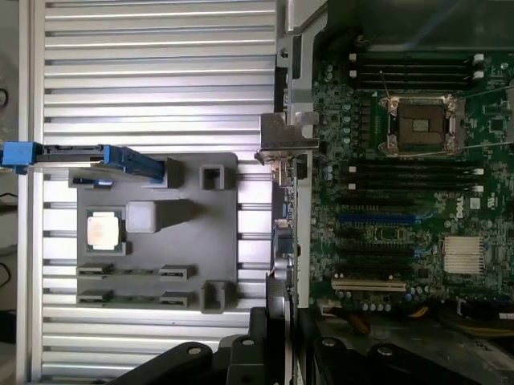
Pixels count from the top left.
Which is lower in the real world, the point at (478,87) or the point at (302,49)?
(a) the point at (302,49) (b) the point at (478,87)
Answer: b
